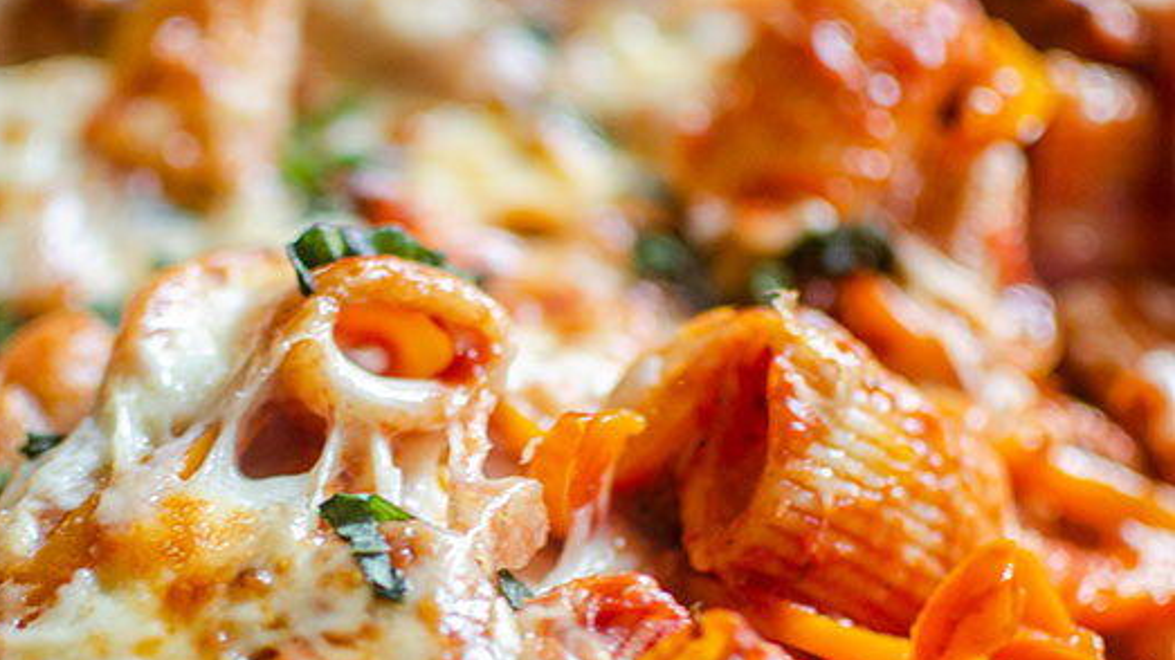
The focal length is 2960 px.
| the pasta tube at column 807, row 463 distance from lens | 28 cm. |
